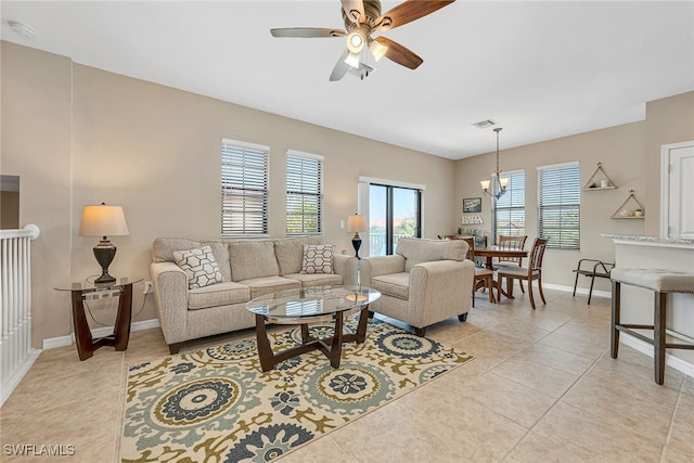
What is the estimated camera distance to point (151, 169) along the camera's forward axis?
3289 millimetres

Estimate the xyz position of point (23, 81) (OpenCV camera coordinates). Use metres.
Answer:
(-2.90, -1.34, 2.61)

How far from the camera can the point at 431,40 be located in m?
2.55

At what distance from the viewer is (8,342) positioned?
2127 millimetres

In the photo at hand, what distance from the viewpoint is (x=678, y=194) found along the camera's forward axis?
11.8ft

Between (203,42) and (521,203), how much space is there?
5.96 metres

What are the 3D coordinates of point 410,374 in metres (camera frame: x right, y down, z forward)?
(0.48, 1.08, 2.21)

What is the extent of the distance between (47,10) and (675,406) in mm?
5164

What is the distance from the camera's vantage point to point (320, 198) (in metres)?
4.72

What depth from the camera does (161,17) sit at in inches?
90.4

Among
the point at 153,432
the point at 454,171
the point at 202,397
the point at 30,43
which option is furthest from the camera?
the point at 454,171

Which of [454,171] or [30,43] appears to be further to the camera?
[454,171]

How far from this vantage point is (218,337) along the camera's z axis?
2.97 meters

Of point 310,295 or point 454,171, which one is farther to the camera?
point 454,171

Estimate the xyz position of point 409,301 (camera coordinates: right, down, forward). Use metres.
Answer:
(0.64, 0.72, 2.99)

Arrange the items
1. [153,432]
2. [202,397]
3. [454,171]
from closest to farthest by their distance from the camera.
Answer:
[153,432] → [202,397] → [454,171]

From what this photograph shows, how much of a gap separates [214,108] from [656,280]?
4.63 meters

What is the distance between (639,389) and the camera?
2.00m

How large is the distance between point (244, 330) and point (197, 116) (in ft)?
8.63

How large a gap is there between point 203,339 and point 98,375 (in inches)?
33.0

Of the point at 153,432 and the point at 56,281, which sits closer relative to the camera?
the point at 153,432

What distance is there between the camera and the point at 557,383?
209 centimetres

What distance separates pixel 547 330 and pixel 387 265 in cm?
186
